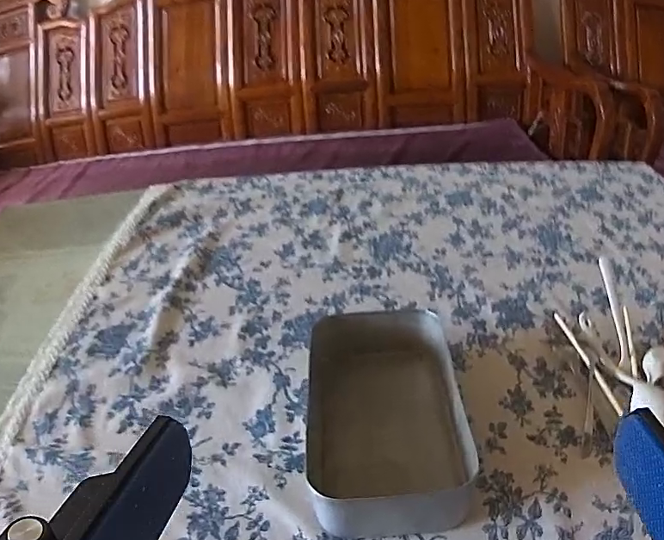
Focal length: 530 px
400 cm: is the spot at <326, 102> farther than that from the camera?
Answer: No
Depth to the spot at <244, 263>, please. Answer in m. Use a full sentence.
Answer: The z-distance from the camera to the spot at <244, 263> is 0.704 m.
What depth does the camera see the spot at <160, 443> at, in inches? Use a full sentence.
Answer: From the viewpoint of this photo, the spot at <160, 443> is 4.1 in away.
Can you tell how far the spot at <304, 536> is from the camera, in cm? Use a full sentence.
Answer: Relative to the camera, the spot at <304, 536> sits at a depth of 35.9 cm.
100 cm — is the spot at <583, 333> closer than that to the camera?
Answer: Yes
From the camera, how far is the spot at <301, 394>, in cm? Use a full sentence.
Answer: In this image, the depth of the spot at <301, 394> is roughly 48.9 cm.
